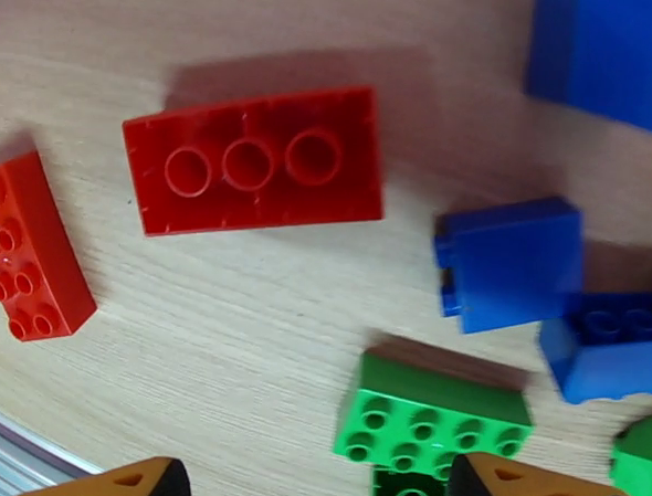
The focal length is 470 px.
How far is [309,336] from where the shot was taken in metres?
0.151

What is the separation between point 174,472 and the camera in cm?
8.2

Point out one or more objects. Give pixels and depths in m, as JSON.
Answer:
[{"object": "green lego", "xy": [431, 417], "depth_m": 0.134}]

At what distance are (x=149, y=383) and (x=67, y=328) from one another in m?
0.043

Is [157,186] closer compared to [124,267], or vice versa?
[157,186]

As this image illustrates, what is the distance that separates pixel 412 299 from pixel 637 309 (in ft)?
0.252

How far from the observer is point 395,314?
0.474 ft

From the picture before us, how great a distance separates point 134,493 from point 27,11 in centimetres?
15.0

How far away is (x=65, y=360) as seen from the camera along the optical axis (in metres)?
0.170

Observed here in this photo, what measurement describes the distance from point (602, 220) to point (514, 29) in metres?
0.064

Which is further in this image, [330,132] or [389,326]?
[389,326]

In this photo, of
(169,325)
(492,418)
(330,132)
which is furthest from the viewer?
(169,325)

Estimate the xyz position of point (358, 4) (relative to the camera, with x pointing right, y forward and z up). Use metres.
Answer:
(0.009, 0.111, 0.064)

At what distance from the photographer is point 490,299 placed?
0.122 m

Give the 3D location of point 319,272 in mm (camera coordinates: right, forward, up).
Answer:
(-2, 142, -7)

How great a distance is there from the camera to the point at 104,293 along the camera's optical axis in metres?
0.154

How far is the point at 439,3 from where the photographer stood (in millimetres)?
108

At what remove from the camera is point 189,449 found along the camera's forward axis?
0.180 metres
